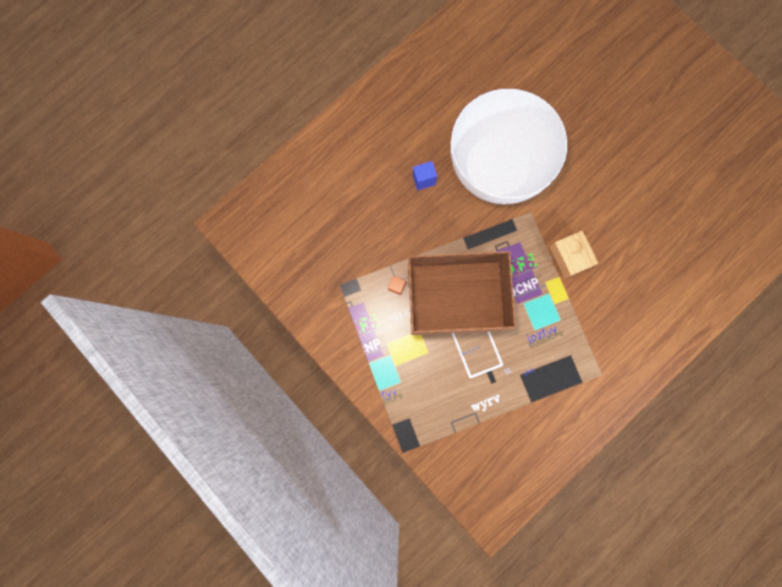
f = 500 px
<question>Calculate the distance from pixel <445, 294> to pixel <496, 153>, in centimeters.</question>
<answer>29.2</answer>
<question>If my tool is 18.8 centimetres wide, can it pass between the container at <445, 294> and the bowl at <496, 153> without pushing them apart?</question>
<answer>No.</answer>
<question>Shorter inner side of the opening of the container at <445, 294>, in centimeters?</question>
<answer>12.6</answer>
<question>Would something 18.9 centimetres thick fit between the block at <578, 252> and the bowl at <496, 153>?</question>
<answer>No.</answer>
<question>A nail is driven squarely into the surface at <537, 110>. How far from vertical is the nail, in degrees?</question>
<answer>82</answer>
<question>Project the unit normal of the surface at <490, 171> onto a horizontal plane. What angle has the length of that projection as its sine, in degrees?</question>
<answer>0</answer>
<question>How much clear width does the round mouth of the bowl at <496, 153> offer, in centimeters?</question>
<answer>19.6</answer>
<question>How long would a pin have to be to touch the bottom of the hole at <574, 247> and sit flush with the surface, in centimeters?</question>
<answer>0.4</answer>
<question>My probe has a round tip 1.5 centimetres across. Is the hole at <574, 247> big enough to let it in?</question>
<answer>Yes.</answer>
